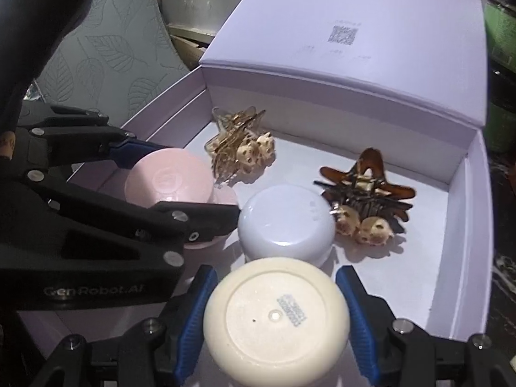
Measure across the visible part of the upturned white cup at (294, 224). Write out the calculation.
Real size ≈ 4.8 cm
Edges: (238, 219), (335, 228)
Size in the image = sqrt((335 - 238)^2 + (228 - 219)^2) = 97 px
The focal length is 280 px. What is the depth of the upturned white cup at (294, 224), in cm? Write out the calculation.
Distance = focal length * real size / size in the image = 280 * 4.8 / 97 = 13.9 cm
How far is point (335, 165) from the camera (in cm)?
20.4
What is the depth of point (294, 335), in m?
0.079
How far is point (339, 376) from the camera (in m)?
0.117
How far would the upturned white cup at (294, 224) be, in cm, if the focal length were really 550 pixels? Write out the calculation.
Distance = focal length * real size / size in the image = 550 * 4.8 / 97 = 27.2 cm
